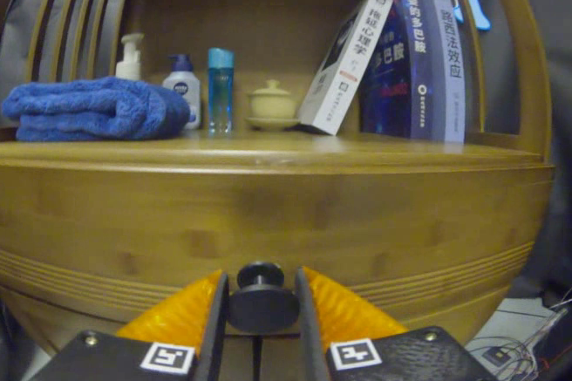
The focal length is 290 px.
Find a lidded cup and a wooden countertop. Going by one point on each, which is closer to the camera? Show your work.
Lidded cup: pixel (272, 102), depth ≈ 39.6 cm
Wooden countertop: pixel (256, 152), depth ≈ 15.6 cm
Comparison: 15.6 < 39.6
Closer to the camera: wooden countertop
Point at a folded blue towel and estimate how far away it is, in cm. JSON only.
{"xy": [94, 110], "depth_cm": 20.3}
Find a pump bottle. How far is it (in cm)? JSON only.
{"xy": [130, 58], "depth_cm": 40.6}
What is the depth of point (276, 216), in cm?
14.8
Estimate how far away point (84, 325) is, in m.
0.151
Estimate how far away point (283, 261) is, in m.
0.153
